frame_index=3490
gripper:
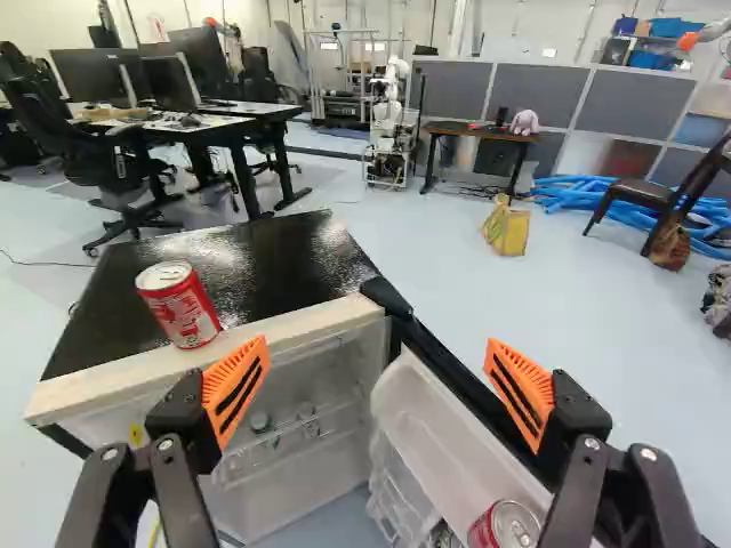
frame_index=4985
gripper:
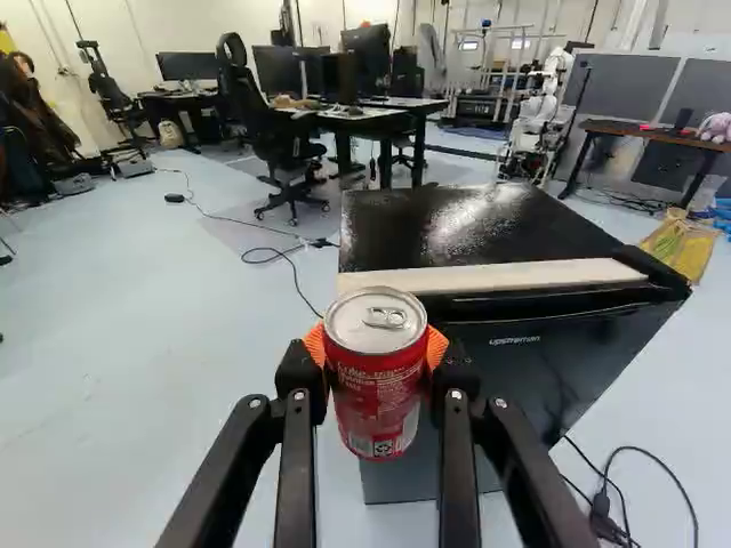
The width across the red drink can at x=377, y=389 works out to 4.4 centimetres.
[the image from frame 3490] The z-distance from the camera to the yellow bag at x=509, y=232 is 197.1 centimetres.
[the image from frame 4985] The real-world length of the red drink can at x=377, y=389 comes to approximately 10.8 centimetres.
